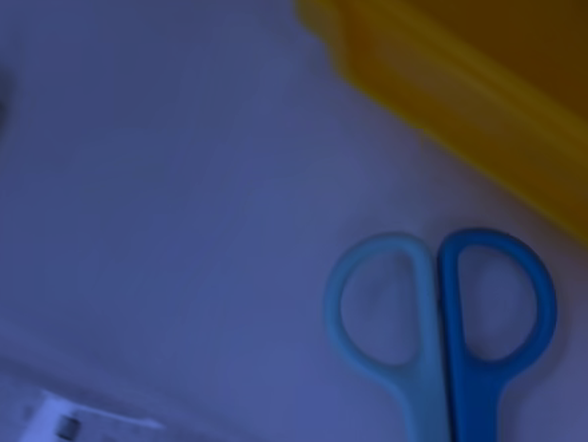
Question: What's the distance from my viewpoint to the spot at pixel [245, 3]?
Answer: 20.8 cm.

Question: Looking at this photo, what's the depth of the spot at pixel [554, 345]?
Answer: 19.5 cm.

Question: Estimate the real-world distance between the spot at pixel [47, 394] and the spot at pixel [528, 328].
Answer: 11.6 cm.

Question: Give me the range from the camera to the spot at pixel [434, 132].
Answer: 16.7 cm.

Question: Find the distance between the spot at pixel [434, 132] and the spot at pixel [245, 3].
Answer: 6.9 cm.

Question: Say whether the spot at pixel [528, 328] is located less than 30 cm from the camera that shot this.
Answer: Yes.

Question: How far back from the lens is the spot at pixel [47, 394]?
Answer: 19.6 cm.

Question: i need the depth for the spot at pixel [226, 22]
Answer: 20.8 cm.

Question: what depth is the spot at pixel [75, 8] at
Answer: 20.9 cm.

